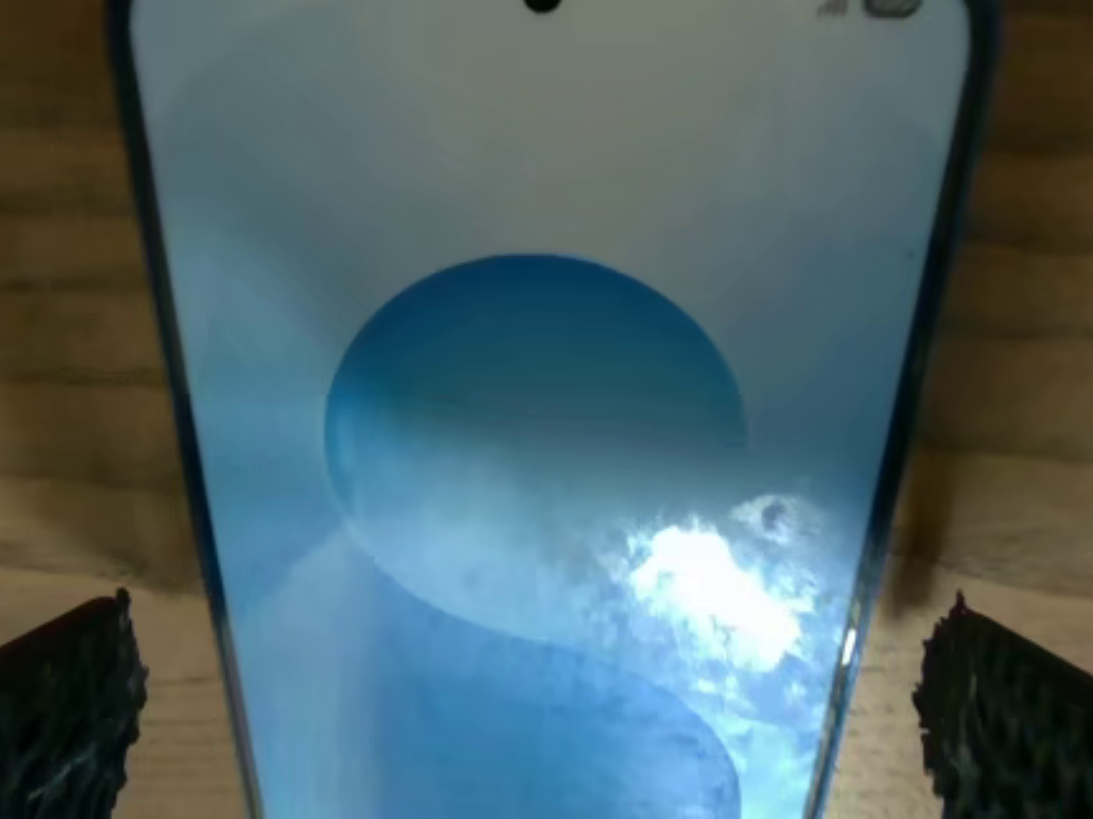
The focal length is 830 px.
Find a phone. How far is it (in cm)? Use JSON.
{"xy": [550, 160], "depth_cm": 7.4}
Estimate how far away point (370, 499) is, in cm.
8.8
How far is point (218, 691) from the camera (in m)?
0.111
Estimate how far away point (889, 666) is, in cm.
10.6
